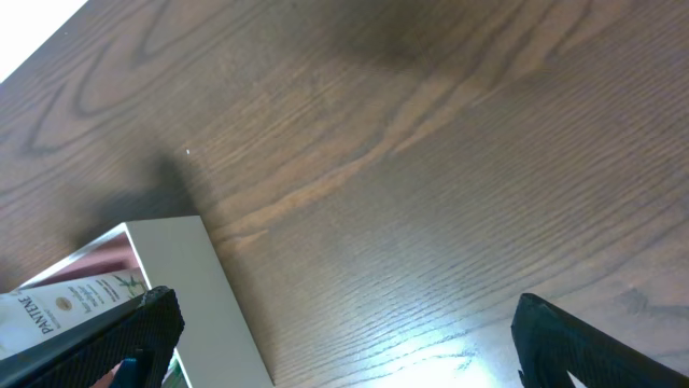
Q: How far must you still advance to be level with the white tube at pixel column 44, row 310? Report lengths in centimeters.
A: Approximately 10.6cm.
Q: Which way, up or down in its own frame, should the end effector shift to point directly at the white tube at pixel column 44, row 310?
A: Down.
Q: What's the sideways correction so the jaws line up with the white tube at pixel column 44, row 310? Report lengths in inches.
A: Left by 7.9in.
